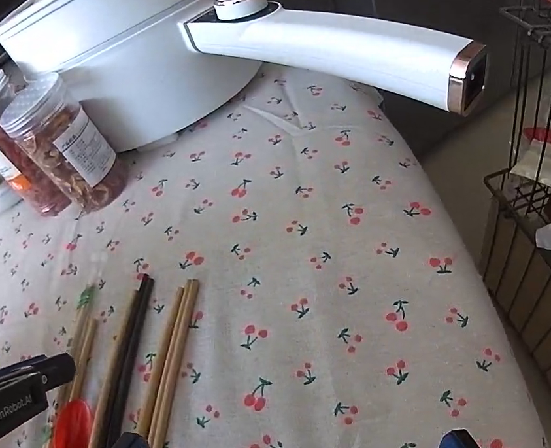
Give the depth of the spot at pixel (378, 397) relative to the camera. I need it in millimeters. The camera is separated from the spot at pixel (378, 397) by 176 mm.
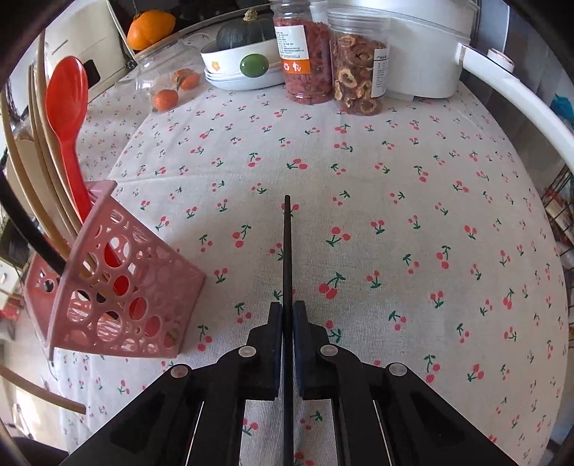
Give the depth of the black chopstick at (287, 251) relative to the camera. I need it in millimeters. The camera is separated from the black chopstick at (287, 251) by 143 mm.
